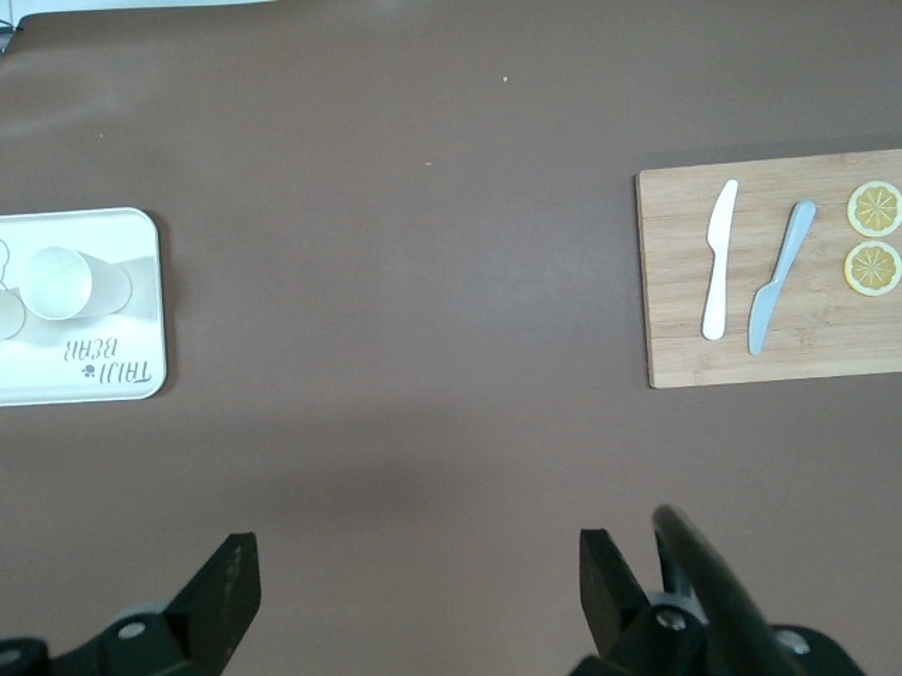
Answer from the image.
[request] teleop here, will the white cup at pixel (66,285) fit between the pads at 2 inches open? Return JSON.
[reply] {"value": false}
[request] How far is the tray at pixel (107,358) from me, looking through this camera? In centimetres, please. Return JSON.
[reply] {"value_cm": 63.3}
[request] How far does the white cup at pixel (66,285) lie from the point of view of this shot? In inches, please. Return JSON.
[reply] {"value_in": 22.4}
